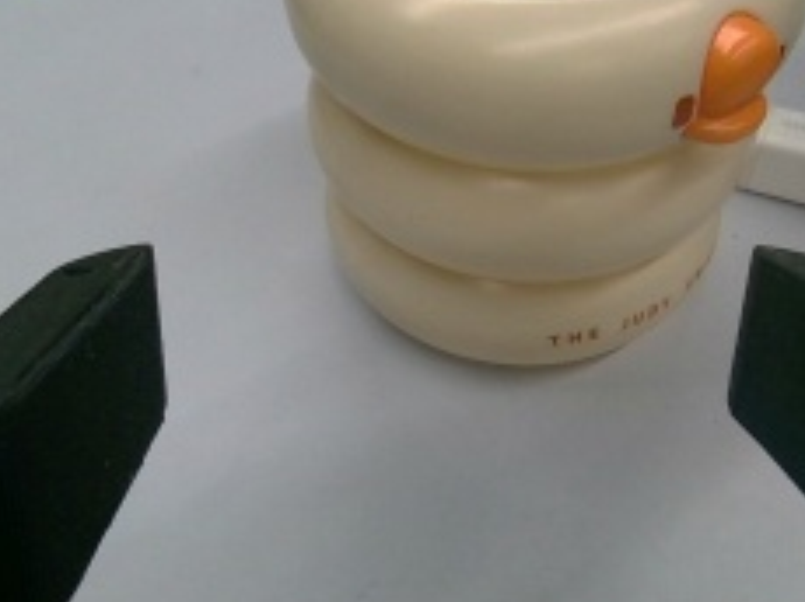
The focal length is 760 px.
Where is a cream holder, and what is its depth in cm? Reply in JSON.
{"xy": [509, 110], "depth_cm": 12.5}
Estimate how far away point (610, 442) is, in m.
0.18
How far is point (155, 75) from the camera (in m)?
0.28
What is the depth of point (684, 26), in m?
0.12
